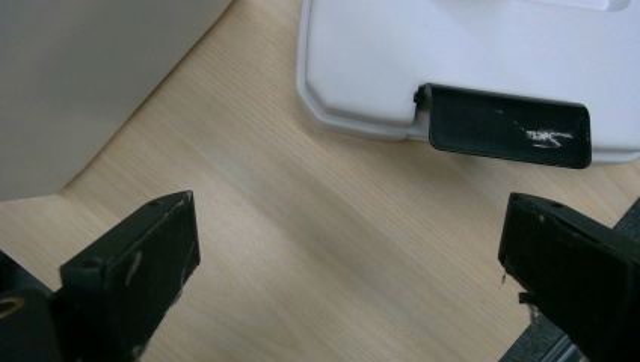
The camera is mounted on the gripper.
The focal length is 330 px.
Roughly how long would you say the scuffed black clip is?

Best guess, 6.6 cm.

